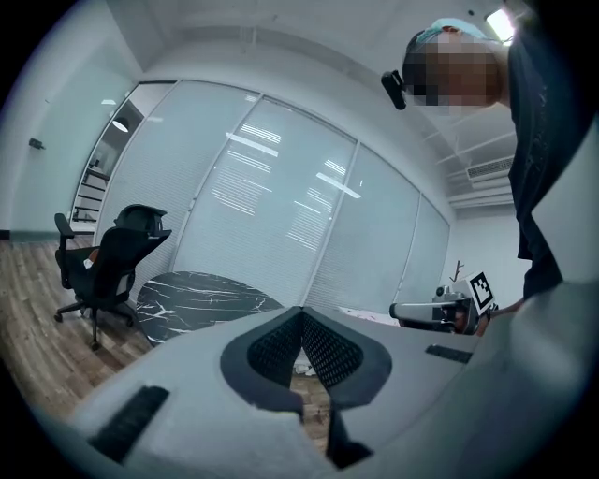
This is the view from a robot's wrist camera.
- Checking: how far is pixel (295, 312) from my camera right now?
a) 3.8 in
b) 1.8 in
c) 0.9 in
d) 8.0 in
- a)
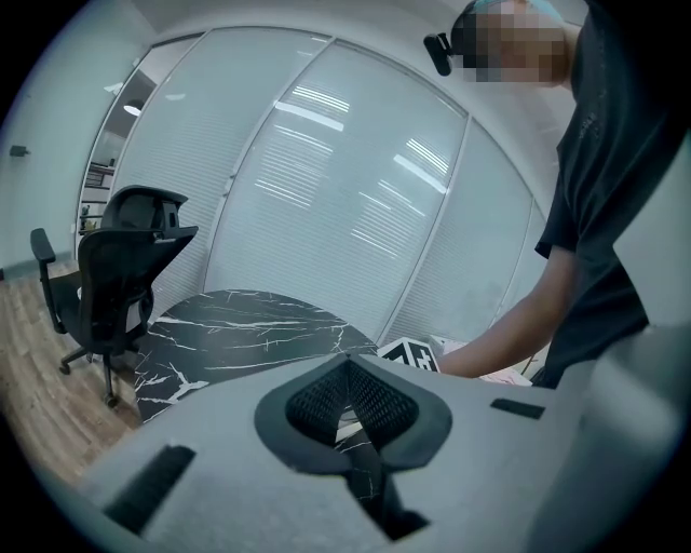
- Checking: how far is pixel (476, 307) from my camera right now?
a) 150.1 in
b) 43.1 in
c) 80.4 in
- b)
